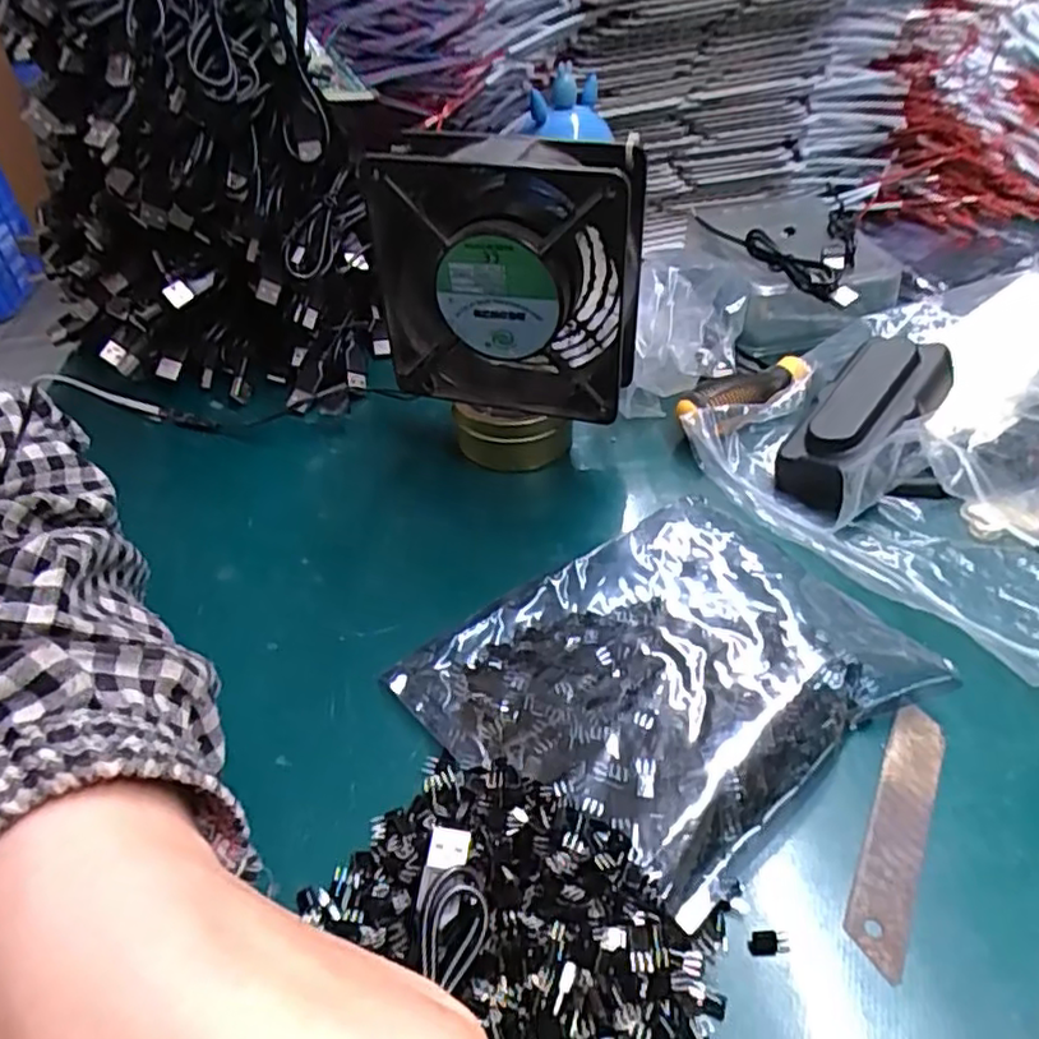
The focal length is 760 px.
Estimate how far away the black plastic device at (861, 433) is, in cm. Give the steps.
Edges: (941, 343), (809, 509)
True size ≈ 10.3 cm
Size in pixels = √((941 - 809)² + (509 - 343)²) = 212 px
Depth = focal length · true size / size in pixels = 760 · 10.3 / 212 = 36.9 cm
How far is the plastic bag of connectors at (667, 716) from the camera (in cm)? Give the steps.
Edges: (459, 764), (719, 511)
True size ≈ 13.7 cm
Size in pixels = √((719 - 459)² + (764 - 511)²) = 363 px
Depth = focal length · true size / size in pixels = 760 · 13.7 / 363 = 28.7 cm
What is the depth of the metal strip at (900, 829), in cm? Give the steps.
Edges: (918, 707), (870, 962)
True size ≈ 8.6 cm
Size in pixels = √((918 - 870)² + (962 - 707)²) = 259 px
Depth = focal length · true size / size in pixels = 760 · 8.6 / 259 = 25.2 cm
